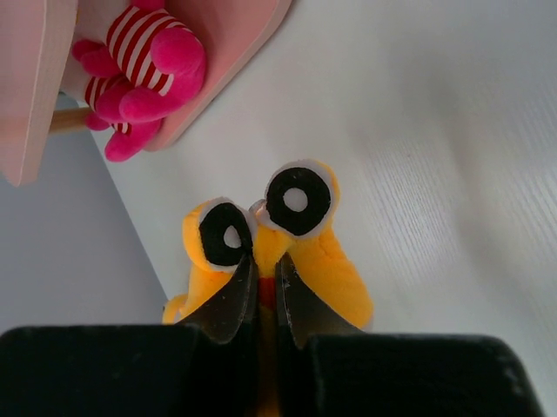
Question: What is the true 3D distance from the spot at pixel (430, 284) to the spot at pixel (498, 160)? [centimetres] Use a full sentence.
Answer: A straight line from the spot at pixel (430, 284) to the spot at pixel (498, 160) would be 12 cm long.

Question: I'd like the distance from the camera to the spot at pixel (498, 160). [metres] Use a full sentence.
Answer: Relative to the camera, the spot at pixel (498, 160) sits at a depth of 0.22 m.

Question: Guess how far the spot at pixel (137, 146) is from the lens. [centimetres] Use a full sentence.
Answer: The camera sees the spot at pixel (137, 146) at a depth of 43 cm.

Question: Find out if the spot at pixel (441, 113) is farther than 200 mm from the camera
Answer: Yes

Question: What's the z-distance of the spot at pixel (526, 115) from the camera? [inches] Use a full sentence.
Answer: The camera sees the spot at pixel (526, 115) at a depth of 8 in.

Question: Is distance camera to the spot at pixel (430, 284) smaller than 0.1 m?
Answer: No

